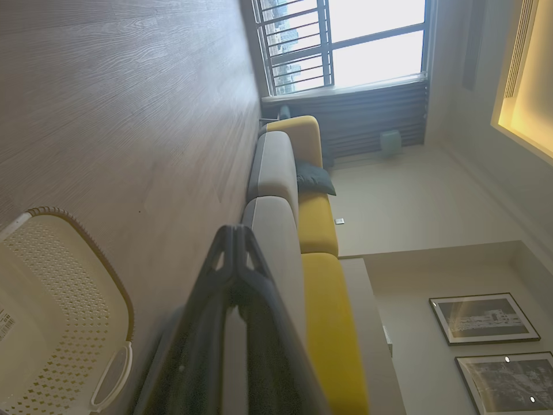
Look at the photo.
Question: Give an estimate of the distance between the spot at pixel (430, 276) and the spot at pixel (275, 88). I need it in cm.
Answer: About 288.3 centimeters.

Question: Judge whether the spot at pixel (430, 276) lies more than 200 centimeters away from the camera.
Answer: Yes

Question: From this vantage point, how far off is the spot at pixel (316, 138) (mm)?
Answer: I'd estimate 3083 millimeters.

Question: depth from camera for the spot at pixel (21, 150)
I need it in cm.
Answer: Roughly 45.4 centimeters.

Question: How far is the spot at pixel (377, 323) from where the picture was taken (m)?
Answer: 2.132 meters or so.

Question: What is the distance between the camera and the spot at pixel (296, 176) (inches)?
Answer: 103.1 inches.

